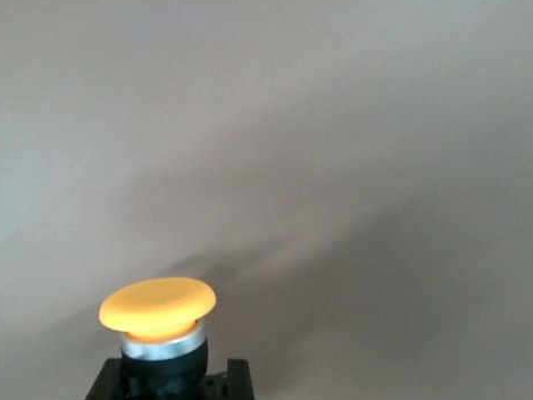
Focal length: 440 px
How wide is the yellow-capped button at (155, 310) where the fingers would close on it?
I'd say 3.7 centimetres.
